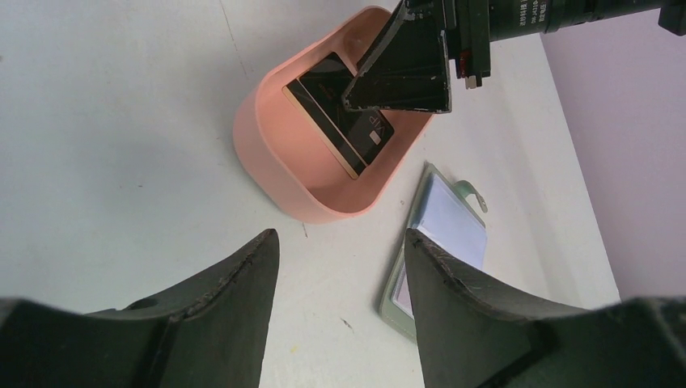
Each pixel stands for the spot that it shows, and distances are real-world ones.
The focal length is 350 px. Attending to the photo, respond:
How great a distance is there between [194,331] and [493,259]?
36.7 cm

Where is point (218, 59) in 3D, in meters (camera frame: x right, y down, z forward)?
(-0.083, -0.089, 0.225)

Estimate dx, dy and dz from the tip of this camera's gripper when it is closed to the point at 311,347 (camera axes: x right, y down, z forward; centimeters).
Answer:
(-2.0, 7.8, 6.8)

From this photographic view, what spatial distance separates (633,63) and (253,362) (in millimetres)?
812

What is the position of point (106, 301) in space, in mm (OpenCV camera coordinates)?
(-110, 49, 159)

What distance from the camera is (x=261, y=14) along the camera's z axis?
0.840 ft

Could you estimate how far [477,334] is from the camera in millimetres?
68

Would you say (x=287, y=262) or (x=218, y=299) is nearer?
(x=218, y=299)

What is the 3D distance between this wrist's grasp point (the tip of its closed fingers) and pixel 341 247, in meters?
0.104

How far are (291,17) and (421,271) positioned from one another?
24.0cm

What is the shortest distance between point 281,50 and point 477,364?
25.1 cm

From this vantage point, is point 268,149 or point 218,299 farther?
point 268,149

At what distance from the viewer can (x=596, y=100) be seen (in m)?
0.671

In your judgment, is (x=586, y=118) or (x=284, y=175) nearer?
(x=284, y=175)

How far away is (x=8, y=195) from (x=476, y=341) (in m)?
0.189

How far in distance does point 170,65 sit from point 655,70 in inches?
30.51

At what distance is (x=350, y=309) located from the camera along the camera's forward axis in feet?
0.798

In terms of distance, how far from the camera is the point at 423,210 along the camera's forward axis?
30.2cm

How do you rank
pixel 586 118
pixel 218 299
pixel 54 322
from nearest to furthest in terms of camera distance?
pixel 54 322, pixel 218 299, pixel 586 118

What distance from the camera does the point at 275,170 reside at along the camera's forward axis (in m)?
0.191

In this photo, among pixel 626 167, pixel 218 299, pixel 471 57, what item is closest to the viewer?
pixel 218 299

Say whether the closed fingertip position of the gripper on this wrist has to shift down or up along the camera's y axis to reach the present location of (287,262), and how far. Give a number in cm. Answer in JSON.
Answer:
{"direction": "down", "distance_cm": 2.5}

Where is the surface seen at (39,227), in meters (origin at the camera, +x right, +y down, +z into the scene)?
(-0.134, 0.014, 0.151)

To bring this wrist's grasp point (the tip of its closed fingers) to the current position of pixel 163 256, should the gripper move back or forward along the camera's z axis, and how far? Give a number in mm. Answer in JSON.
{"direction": "forward", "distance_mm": 29}

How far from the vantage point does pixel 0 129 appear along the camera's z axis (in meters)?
0.151

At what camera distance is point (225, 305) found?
0.082 meters

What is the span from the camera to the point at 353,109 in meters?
0.256
